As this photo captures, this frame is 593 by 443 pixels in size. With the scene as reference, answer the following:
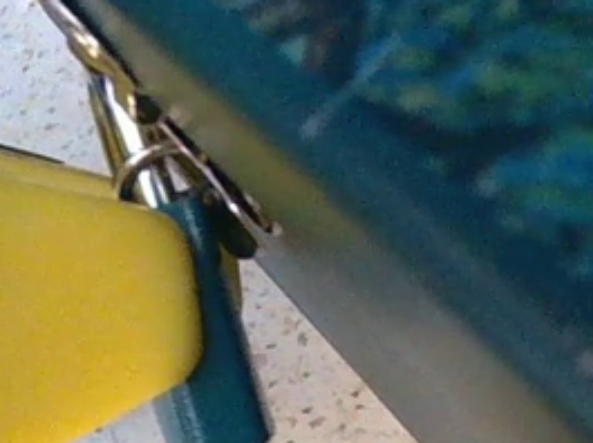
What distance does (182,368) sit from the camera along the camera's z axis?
7.6 cm

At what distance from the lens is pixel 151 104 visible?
0.087 m

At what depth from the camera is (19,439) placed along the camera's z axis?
66 mm

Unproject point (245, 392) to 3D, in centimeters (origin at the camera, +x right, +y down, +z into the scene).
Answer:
(-0.5, 1.6, 8.0)

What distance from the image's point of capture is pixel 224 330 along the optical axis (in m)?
0.080

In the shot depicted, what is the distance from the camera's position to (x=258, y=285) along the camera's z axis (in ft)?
0.585

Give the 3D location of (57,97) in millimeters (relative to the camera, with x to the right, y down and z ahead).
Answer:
(-68, -35, 256)

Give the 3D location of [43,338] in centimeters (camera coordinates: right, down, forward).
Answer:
(-2.0, 0.9, 6.8)

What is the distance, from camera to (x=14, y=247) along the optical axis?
0.221ft

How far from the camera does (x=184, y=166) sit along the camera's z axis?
3.34 inches

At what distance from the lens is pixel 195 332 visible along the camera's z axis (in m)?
0.078

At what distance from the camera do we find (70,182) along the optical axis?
0.353 ft
